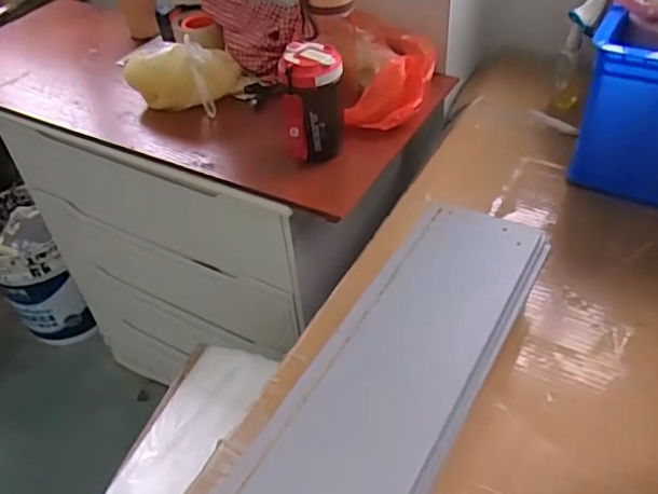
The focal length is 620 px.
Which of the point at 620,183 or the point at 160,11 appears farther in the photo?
the point at 160,11

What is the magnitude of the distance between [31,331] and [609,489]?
165.3 centimetres

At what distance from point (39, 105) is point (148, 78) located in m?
0.27

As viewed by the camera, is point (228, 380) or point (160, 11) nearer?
point (228, 380)

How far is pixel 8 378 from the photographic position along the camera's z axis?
1707 mm

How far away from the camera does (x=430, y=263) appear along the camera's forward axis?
65.8 centimetres

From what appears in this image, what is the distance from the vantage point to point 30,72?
122.2cm

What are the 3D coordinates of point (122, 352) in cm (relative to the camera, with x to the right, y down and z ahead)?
(-56.5, 28.7, 169.3)

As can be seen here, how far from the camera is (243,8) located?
1138 millimetres

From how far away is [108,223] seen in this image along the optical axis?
4.525 ft

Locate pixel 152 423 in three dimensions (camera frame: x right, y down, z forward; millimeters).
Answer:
(-257, 257, 902)

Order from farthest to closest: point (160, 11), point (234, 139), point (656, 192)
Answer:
point (160, 11)
point (234, 139)
point (656, 192)

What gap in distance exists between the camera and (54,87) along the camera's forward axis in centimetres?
114.5

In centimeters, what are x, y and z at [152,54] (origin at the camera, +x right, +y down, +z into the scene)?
(-28.6, -31.2, 100.4)

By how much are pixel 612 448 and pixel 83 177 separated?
1.10 metres

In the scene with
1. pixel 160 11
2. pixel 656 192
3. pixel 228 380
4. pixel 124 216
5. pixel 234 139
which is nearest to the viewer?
pixel 656 192

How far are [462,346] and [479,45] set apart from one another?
29.24 inches

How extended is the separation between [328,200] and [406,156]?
35.5cm

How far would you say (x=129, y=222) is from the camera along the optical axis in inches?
52.95

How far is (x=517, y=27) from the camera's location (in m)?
1.12

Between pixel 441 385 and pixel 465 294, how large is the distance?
0.10 metres

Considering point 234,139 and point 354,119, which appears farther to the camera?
point 234,139

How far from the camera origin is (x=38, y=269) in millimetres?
1588
